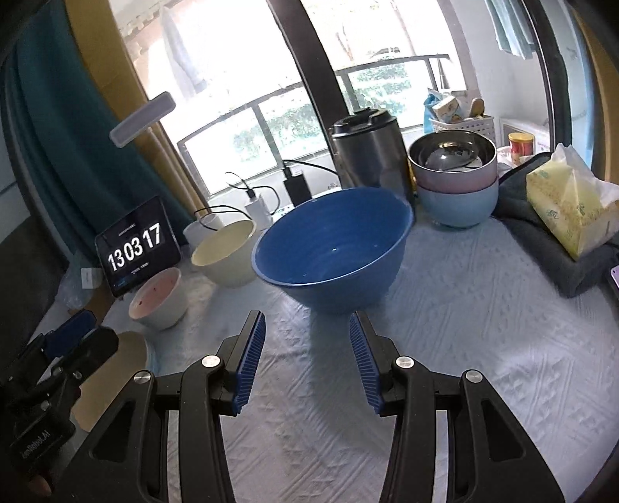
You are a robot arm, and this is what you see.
> Work out how far the spot at <148, 272> is from the camera's viewpoint.
It's roughly 18.8in from the lens.
> The spot at <449, 396> or the spot at <312, 147>: which one is nearer the camera?
The spot at <449, 396>, by the look of it.
> dist the spot at <114, 271> to the spot at <449, 396>?
My estimate is 26.7in.
> How far does the spot at <204, 183> lie from the point of view of this shot?
It's roughly 79.0in from the lens.
